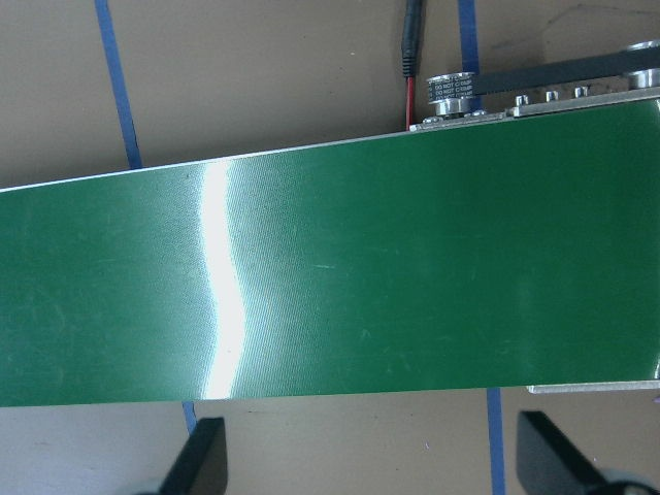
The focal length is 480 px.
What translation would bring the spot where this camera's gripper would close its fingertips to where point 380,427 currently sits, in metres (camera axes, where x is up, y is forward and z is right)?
(-0.083, 0.211, 0.023)

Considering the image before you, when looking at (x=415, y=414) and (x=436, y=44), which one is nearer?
(x=436, y=44)

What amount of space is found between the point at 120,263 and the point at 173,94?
0.125 metres

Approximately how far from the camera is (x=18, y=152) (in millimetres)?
363

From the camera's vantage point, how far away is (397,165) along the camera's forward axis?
0.832ft

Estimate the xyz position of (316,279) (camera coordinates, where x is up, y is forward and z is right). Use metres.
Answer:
(-0.021, 0.277, -0.012)

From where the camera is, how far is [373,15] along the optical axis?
0.302 meters

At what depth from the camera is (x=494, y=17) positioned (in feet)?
0.956

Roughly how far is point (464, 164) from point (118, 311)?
0.228 meters

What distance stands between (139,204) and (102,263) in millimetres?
47

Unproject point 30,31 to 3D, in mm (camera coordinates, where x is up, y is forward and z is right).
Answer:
(153, 339, -219)

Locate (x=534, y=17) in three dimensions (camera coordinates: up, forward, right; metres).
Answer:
(0.138, 0.288, 0.120)

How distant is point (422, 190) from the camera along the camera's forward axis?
0.255m

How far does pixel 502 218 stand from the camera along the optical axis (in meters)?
0.252

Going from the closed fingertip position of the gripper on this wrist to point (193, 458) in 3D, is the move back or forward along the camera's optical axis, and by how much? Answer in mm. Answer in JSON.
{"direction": "back", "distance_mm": 40}

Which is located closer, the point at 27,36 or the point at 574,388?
the point at 574,388

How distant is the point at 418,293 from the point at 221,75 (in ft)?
0.649

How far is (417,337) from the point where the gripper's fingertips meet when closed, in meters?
0.120

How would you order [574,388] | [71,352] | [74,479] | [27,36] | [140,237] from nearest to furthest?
[574,388] → [140,237] → [71,352] → [27,36] → [74,479]

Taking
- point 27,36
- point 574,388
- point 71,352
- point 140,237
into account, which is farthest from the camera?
point 27,36

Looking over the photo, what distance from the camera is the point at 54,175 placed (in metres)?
0.363

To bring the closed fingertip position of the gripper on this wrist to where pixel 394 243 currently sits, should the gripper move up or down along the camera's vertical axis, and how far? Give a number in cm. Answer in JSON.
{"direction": "up", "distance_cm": 6.0}

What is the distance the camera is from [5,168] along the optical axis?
368mm

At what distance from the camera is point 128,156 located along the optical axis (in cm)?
34.9

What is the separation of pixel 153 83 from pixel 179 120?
3.1 centimetres

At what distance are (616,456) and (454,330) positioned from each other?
0.191m

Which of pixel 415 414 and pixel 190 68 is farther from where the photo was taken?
pixel 415 414
